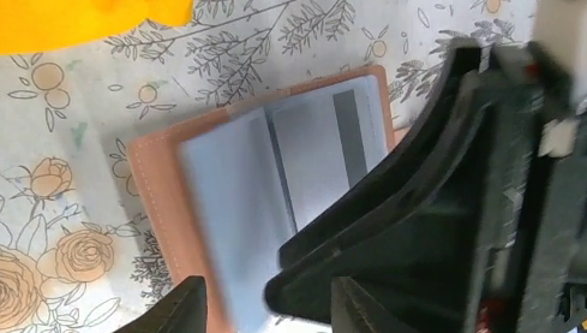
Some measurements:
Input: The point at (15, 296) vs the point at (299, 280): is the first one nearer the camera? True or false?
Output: False.
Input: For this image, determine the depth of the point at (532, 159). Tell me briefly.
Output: 5.9 inches from the camera.
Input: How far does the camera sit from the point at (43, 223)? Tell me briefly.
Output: I'd say 9.0 inches.
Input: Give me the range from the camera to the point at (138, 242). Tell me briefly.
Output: The depth is 9.8 inches.
